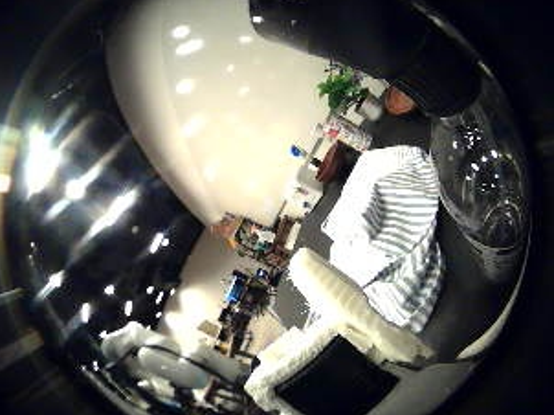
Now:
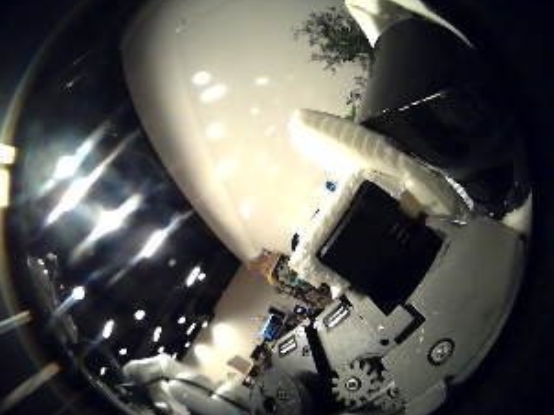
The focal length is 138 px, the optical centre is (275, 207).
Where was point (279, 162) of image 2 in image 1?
[249, 123]
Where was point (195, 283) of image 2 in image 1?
[159, 250]
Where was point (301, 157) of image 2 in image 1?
[272, 120]
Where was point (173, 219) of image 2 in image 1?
[135, 182]
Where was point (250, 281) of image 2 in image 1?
[213, 245]
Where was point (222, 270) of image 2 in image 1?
[186, 235]
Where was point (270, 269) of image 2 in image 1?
[233, 232]
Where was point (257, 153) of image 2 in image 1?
[227, 112]
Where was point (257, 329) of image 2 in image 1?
[223, 292]
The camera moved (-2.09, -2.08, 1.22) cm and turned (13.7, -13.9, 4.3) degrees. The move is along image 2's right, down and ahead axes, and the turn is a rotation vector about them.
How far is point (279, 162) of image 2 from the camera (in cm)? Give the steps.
Match in image 1: (249, 123)
Lens distortion: too large to triangulate
Depth by eye: about 98.5 cm
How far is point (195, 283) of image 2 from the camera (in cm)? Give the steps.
Match in image 1: (159, 250)
Lens distortion: too large to triangulate
Depth by eye: about 403.7 cm
